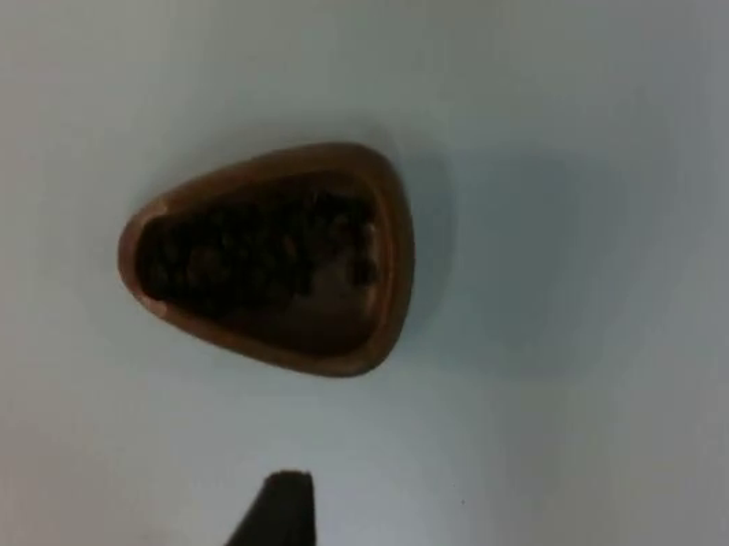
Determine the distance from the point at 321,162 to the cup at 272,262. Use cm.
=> About 3.6 cm, straight-line.
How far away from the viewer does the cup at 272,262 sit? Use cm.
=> Its depth is about 26.2 cm.
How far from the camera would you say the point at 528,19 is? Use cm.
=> Approximately 27.6 cm.
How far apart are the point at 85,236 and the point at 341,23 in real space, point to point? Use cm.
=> 10.9 cm or so.
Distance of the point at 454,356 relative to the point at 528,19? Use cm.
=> Approximately 11.2 cm.
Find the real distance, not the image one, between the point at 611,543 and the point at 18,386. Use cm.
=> Roughly 20.6 cm in a straight line.
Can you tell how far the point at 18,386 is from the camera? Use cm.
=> Around 27.8 cm.
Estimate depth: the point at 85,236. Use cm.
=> Maybe 27.7 cm.
